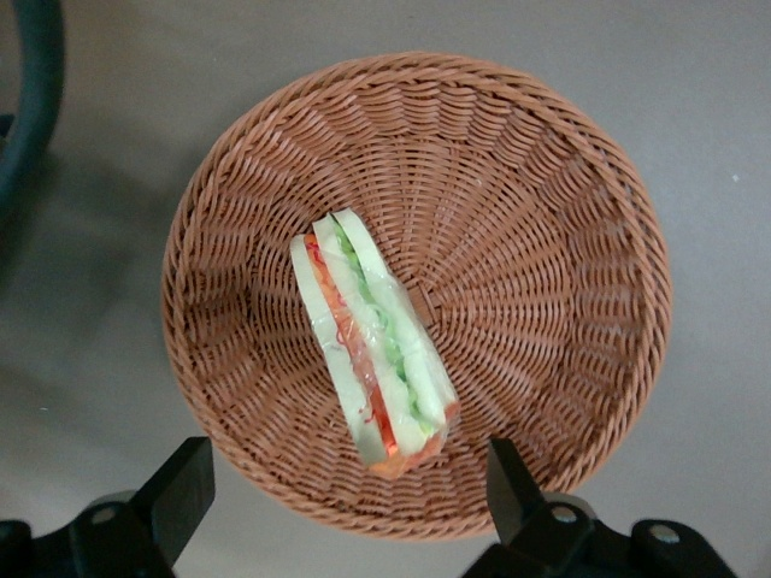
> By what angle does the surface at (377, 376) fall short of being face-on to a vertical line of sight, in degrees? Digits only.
43
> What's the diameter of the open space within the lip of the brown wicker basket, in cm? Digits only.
27.2
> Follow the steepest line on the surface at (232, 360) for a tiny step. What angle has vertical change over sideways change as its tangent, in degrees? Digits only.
60
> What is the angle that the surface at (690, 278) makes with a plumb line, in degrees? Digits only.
90
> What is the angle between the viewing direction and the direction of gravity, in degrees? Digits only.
13
